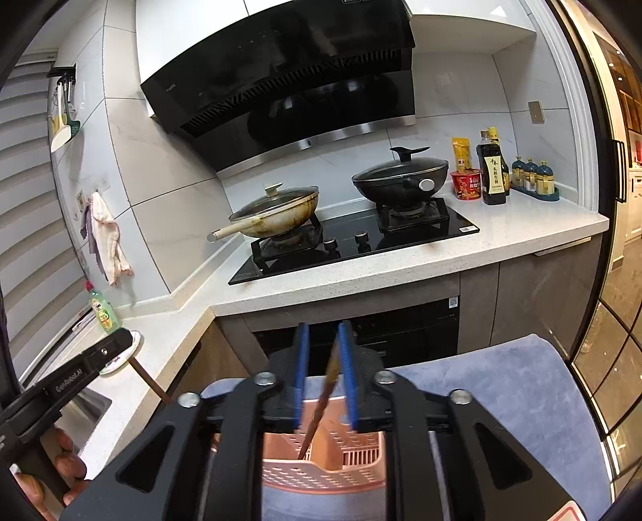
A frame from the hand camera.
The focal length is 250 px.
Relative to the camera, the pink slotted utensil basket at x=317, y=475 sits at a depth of 0.179 meters.
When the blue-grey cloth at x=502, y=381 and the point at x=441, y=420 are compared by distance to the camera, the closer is the point at x=441, y=420.
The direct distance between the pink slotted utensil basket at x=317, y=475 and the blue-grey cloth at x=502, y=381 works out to 0.284 meters.
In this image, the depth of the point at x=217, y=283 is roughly 0.789 meters.
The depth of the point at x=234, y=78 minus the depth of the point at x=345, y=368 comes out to 0.486 meters.
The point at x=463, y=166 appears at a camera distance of 0.872 meters.
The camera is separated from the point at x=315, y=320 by 0.640 meters.
